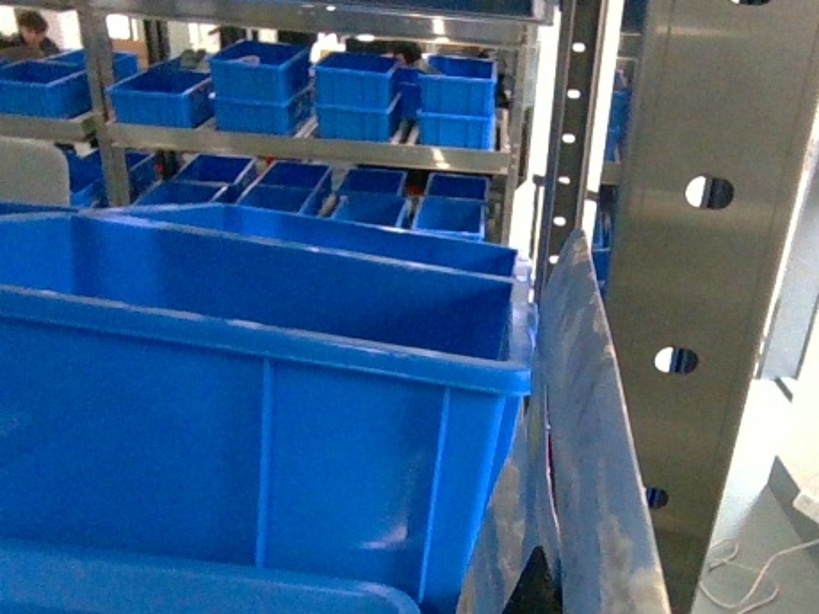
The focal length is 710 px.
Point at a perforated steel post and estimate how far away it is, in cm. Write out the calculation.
Location: (716, 230)
Endpoints: (611, 264), (771, 300)
Span in the image = √((771 − 611)² + (300 − 264)²) = 164 px
Physical span ≈ 4.8 cm
Depth = focal length × physical span ÷ span in the image = 710 × 4.8 ÷ 164 = 20.8 cm
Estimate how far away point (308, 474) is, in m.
0.408
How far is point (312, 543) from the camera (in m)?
0.426
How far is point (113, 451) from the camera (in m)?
0.405
